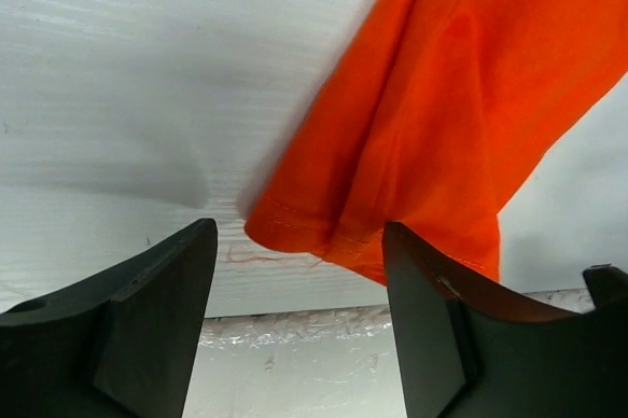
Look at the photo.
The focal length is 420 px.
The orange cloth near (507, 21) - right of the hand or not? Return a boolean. true
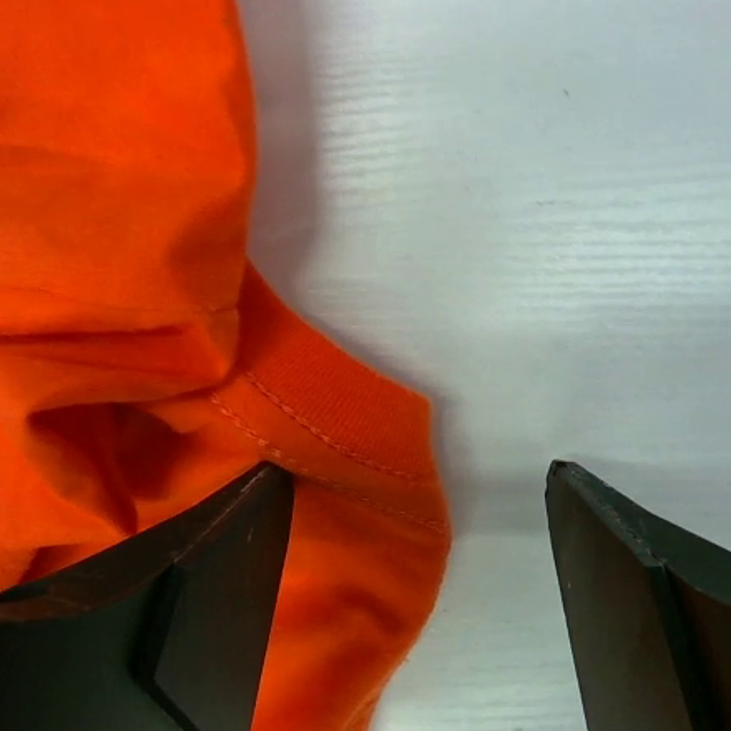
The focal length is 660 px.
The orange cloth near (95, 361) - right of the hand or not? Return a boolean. false
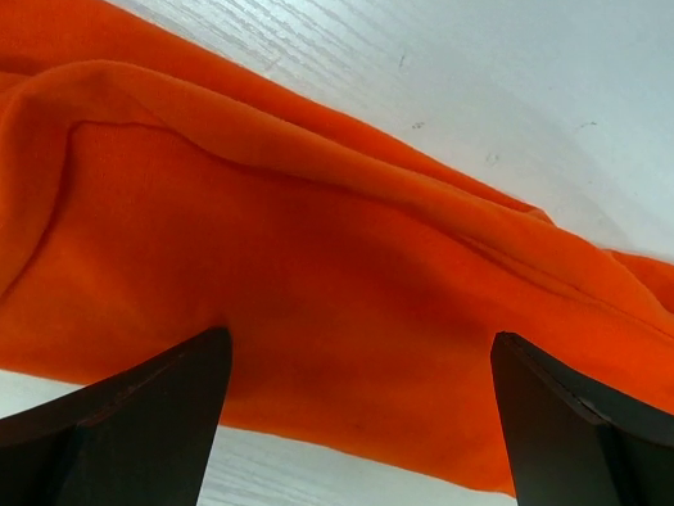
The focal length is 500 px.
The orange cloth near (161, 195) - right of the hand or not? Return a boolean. false
